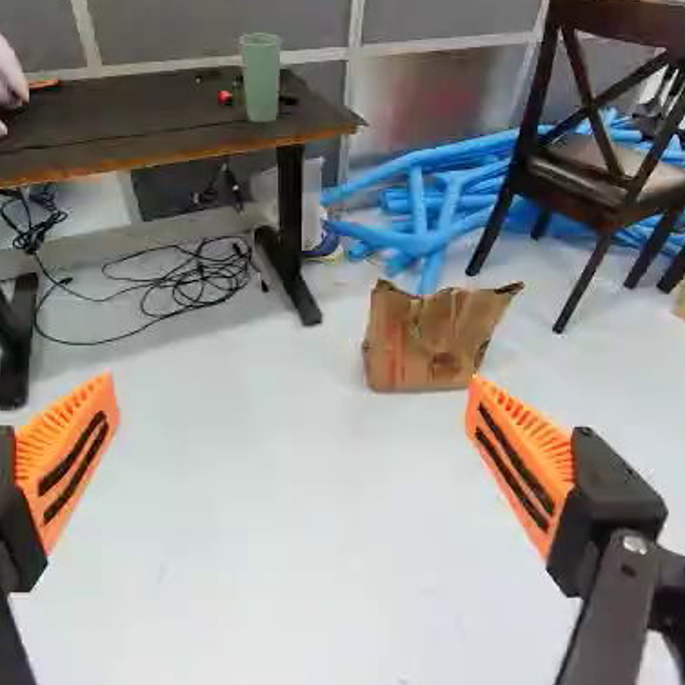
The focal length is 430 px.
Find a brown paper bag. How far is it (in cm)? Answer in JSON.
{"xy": [418, 346], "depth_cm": 114.2}
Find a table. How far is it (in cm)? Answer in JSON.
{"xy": [133, 117], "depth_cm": 103.0}
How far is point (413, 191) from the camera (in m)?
1.77
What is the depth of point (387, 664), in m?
0.78
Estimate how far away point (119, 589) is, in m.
0.86
